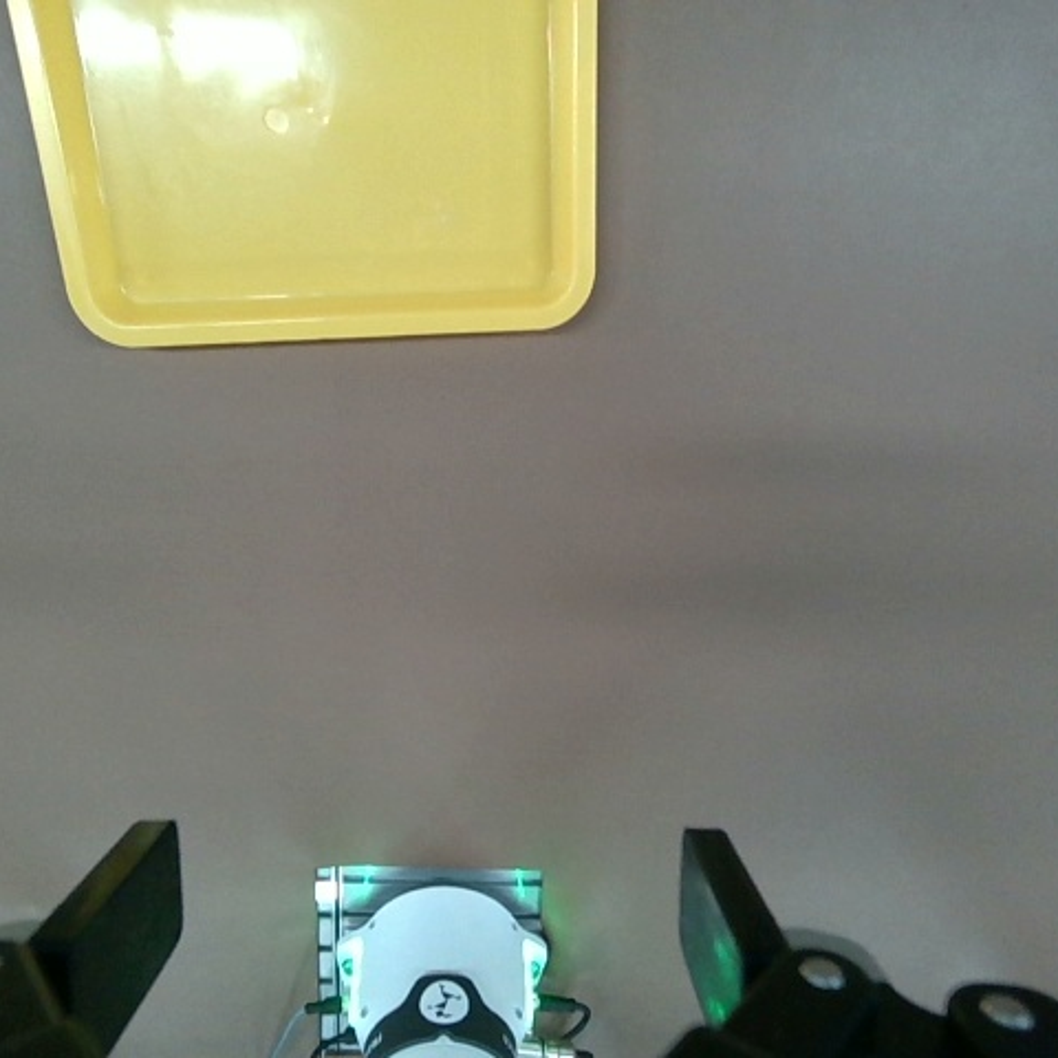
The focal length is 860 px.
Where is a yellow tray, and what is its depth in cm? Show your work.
Pixel: (276, 170)
Opposite edges: (45, 173), (594, 173)
Span in pixels = 594 - 45 = 549 px
True span ≈ 33.3 cm
Depth = focal length * true span / span in pixels = 860 * 33.3 / 549 = 52.2 cm
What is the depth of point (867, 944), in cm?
79.3
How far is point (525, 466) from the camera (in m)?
0.61
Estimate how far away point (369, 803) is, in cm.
71.4
